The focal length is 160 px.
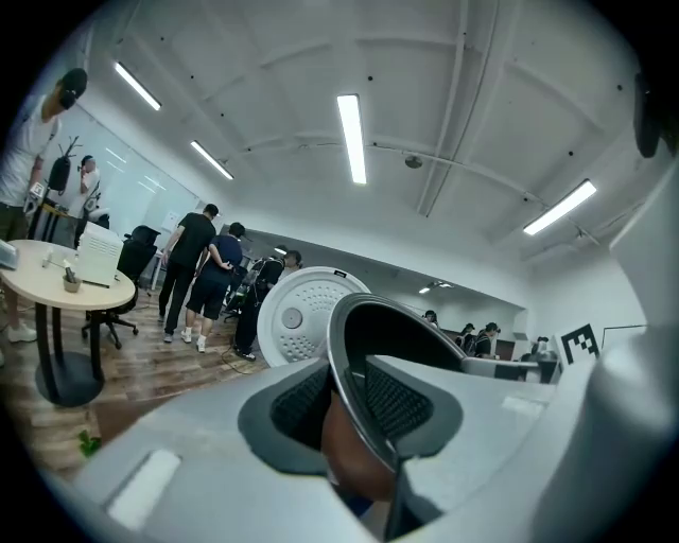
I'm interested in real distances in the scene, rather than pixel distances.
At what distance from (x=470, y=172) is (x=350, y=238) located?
7.820ft

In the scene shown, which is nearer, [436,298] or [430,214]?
[430,214]

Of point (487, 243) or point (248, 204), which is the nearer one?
point (487, 243)

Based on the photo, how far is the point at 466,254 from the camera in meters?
2.704

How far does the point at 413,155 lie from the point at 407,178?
1.171 meters

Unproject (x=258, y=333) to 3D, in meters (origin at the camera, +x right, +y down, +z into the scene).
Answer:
(-0.179, 0.117, 0.294)

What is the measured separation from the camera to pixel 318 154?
2661mm

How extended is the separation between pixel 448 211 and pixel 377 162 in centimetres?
166.4

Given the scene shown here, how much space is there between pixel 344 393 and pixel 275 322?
0.275 meters

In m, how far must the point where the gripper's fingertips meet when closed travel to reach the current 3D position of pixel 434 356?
0.127

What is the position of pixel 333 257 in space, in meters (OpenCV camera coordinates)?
(-0.384, -0.617, 5.072)

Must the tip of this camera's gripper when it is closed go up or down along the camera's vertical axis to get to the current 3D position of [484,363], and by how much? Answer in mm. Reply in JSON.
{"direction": "down", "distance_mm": 50}

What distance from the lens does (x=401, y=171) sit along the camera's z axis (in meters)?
2.406

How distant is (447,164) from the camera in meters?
1.782

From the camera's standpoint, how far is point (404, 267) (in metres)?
2.878

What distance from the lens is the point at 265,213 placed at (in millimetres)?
3742

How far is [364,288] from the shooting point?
34.3cm

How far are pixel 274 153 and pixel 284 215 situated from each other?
58.29 inches

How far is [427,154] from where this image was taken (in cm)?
191.1

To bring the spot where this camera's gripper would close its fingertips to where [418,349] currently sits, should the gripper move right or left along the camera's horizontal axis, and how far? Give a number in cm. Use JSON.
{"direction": "right", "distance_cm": 8.0}

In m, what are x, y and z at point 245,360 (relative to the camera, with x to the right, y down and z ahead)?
(-1.298, 1.087, 1.743)

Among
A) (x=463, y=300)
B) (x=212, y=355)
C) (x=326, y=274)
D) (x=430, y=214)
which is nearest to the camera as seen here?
(x=326, y=274)

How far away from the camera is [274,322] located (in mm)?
315

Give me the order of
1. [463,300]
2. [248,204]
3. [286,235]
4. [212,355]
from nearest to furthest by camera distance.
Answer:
[212,355] → [286,235] → [248,204] → [463,300]

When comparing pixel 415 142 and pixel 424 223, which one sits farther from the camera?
pixel 424 223

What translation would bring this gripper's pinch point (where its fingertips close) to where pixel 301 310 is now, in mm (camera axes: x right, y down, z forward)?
(-102, 19, 223)

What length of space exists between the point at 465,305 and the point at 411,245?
334.1cm
